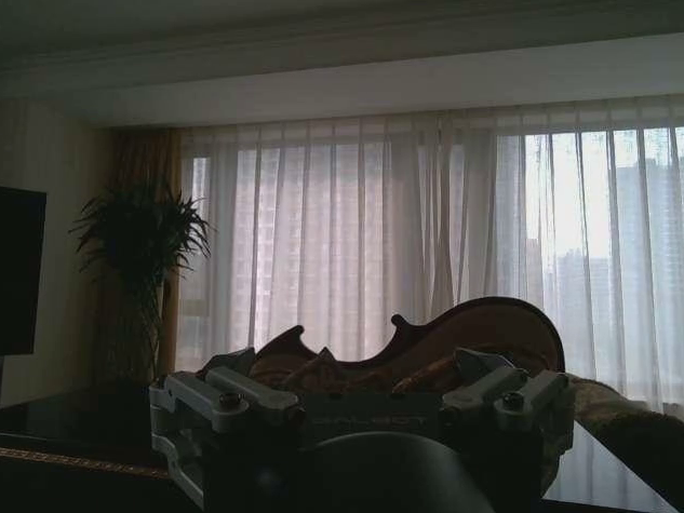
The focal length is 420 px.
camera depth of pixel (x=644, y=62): 6.8 feet
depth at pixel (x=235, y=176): 10.4 feet
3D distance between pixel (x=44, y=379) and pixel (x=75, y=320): 1.4 feet
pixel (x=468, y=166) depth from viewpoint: 9.3 feet
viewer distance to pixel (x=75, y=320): 9.6 feet
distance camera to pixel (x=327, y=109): 9.0 feet
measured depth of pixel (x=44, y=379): 8.9 feet
